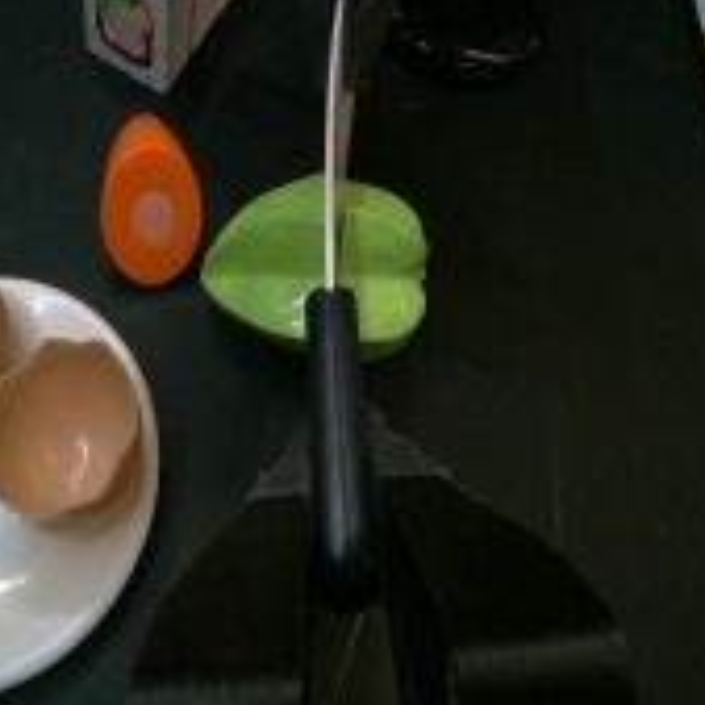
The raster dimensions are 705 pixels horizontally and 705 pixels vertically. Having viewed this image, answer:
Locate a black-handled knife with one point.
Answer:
(327, 369)

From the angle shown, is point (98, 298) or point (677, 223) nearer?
point (98, 298)

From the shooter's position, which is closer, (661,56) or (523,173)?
(523,173)

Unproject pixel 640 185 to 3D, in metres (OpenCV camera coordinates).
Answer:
(0.155, -0.067, 0.360)

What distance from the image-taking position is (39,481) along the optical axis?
7.53 inches

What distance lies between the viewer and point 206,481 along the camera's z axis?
234 mm

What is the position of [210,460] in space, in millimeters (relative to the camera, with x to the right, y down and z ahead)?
(-52, 30, 237)

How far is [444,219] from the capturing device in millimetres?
313

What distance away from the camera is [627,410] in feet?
0.972

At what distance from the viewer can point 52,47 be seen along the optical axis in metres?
0.294

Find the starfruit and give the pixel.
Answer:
(273,260)

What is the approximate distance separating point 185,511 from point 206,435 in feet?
0.076

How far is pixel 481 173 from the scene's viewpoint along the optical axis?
33.2 centimetres

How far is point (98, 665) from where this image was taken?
20.2 centimetres

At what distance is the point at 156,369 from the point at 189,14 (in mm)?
129

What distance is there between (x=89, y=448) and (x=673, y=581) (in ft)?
0.749

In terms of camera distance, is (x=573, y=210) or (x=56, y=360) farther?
(x=573, y=210)

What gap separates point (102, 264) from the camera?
25.7cm

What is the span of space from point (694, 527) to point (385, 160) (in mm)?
185
